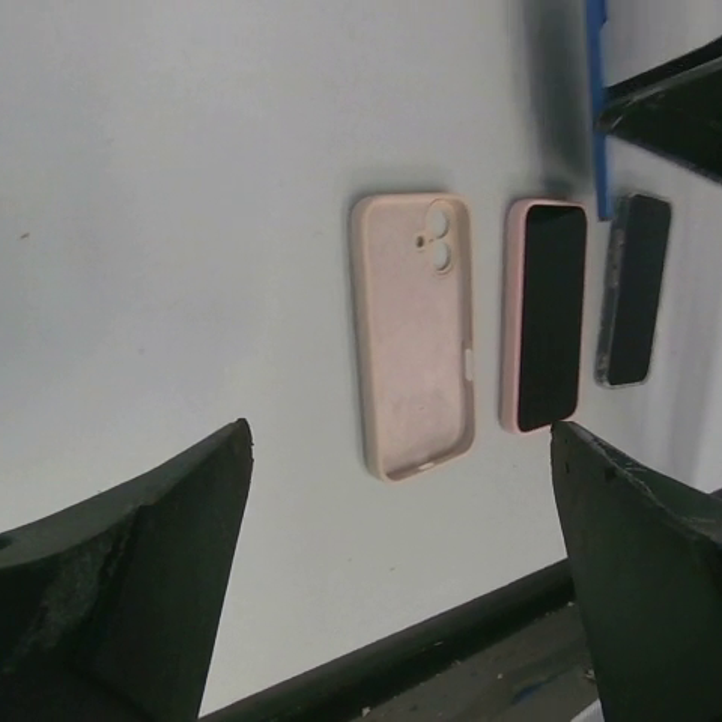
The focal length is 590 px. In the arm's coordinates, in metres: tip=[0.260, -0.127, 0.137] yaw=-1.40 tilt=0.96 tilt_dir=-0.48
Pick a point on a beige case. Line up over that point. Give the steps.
Beige case: at (415, 315)
Going straight down, the gripper lands at: (199, 368)
Offset right in the picture ≈ 0.119 m
Offset up in the picture ≈ 0.015 m
Picture right, in the arm's axes = (cos(yaw), sin(yaw)) = (cos(-1.40), sin(-1.40)) = (0.170, -0.985)
Picture up, in the arm's axes = (-sin(yaw), cos(yaw)) = (0.985, 0.170)
Move = offset right × picture right + offset up × picture up = 0.119 × (0.170, -0.985) + 0.015 × (0.985, 0.170) = (0.035, -0.115) m
Target = tip + move = (0.260, -0.127) + (0.035, -0.115) = (0.295, -0.242) m
Distance to move = √(0.035² + (-0.115)²) = 0.120 m
Lined up before the move (within 0.02 m)? 0.120 ≥ 0.02, so no
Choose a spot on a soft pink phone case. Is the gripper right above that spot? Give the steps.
Soft pink phone case: at (518, 211)
Going straight down, the gripper lands at: (199, 368)
Offset right in the picture ≈ 0.195 m
Offset up in the picture ≈ 0.073 m
Picture right, in the arm's axes = (cos(yaw), sin(yaw)) = (cos(-1.40), sin(-1.40)) = (0.170, -0.985)
Picture up, in the arm's axes = (-sin(yaw), cos(yaw)) = (0.985, 0.170)
Move = offset right × picture right + offset up × picture up = 0.195 × (0.170, -0.985) + 0.073 × (0.985, 0.170) = (0.105, -0.180) m
Target = tip + move = (0.260, -0.127) + (0.105, -0.180) = (0.365, -0.307) m
Distance to move = √(0.105² + (-0.180)²) = 0.208 m
Lined up (within 0.02 m)? 0.208 ≥ 0.02, so no
